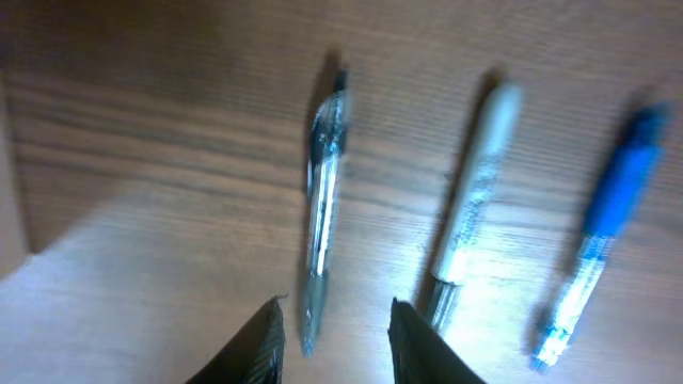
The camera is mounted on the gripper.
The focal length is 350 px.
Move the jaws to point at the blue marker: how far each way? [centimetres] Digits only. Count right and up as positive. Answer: 12.0, 2.7
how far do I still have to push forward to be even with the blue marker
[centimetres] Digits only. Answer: 6.1
